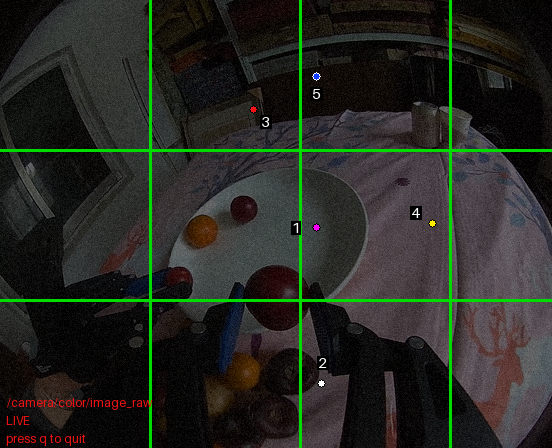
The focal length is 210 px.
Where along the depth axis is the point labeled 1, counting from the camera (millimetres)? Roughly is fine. Around 266 mm
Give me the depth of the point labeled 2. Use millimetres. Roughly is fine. Around 147 mm
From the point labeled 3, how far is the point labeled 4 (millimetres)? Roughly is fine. Around 1212 mm
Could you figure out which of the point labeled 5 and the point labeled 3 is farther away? The point labeled 3
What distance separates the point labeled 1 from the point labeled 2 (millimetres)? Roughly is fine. Around 183 mm
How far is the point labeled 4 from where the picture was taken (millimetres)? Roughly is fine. Around 219 mm
